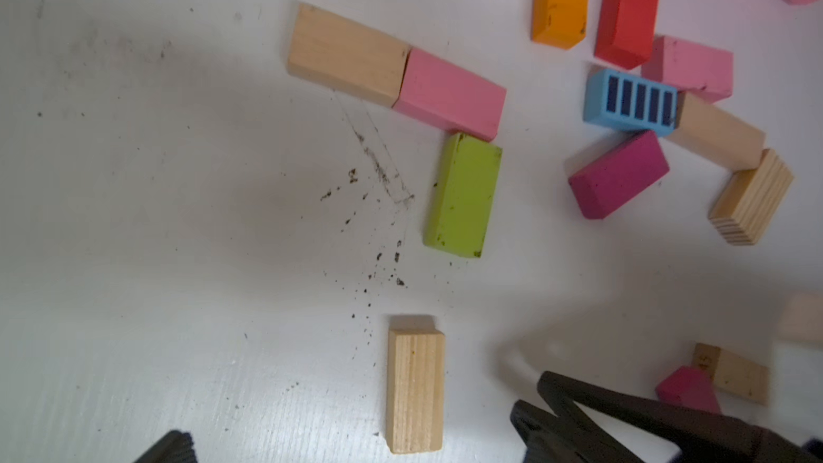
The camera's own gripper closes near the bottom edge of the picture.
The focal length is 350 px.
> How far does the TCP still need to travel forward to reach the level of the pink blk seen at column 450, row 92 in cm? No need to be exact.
14 cm
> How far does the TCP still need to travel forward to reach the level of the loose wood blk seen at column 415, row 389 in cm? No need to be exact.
7 cm
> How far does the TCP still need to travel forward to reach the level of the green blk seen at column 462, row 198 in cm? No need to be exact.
12 cm
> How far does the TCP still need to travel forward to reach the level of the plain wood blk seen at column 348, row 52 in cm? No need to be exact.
14 cm
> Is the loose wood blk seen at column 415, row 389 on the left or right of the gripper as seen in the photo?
right
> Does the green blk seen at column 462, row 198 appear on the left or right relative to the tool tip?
right
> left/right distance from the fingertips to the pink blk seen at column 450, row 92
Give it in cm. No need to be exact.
right 5 cm
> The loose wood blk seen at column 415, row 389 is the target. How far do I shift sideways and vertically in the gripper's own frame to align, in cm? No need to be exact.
right 3 cm, then down 6 cm
